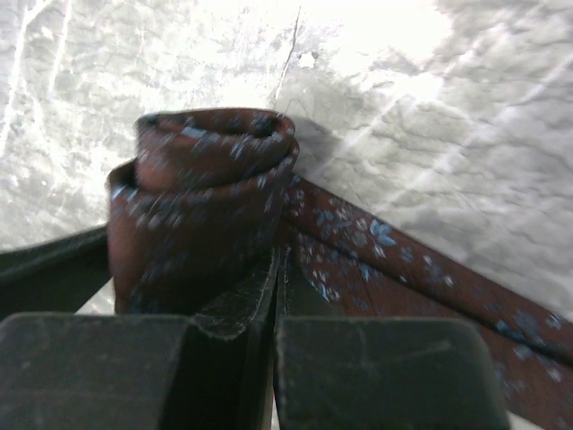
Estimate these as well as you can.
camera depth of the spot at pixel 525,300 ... 0.134 m
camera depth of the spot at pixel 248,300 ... 0.090 m
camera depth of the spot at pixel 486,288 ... 0.138 m
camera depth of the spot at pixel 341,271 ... 0.158 m
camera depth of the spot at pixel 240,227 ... 0.113 m
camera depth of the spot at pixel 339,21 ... 0.130 m
